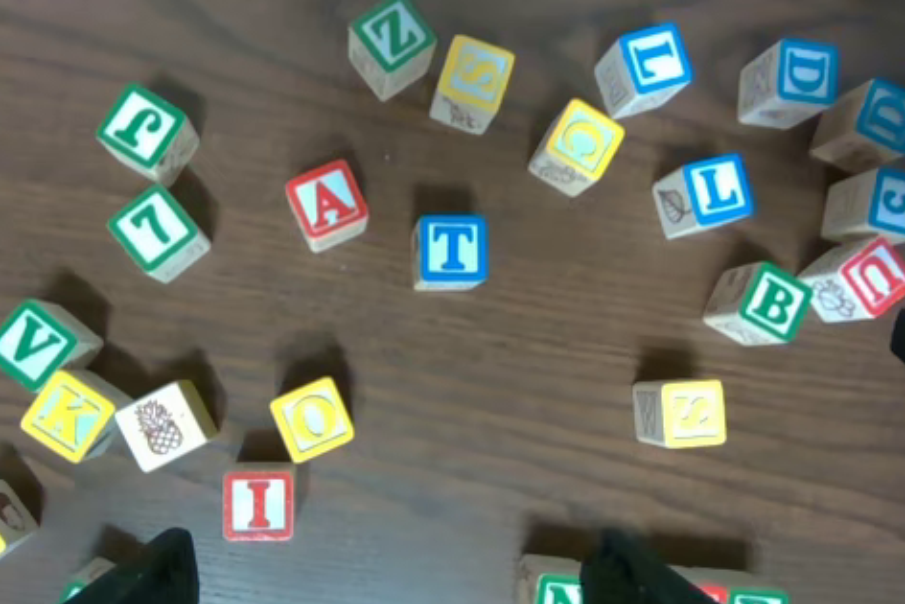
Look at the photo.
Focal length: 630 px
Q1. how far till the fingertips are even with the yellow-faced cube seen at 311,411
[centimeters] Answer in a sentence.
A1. The approach depth from the fingertips to the yellow-faced cube seen at 311,411 is about 16.3 cm.

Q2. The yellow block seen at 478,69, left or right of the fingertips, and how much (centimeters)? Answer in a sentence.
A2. The left-right offset of the yellow block seen at 478,69 with respect to the end effector is 4.3 cm right.

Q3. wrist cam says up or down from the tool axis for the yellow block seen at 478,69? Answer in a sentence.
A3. In the camera picture, the vertical way to aim at the yellow block seen at 478,69 is up.

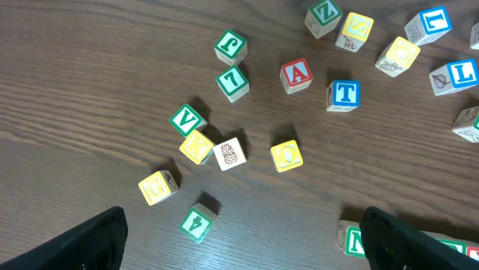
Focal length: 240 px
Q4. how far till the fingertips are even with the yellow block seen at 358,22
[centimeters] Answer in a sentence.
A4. The approach depth from the fingertips to the yellow block seen at 358,22 is about 24.6 cm.

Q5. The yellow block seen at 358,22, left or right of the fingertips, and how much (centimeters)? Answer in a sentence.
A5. The left-right offset of the yellow block seen at 358,22 with respect to the end effector is 13.9 cm right.

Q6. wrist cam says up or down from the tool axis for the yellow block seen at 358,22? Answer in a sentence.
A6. In the camera picture, the vertical way to aim at the yellow block seen at 358,22 is up.

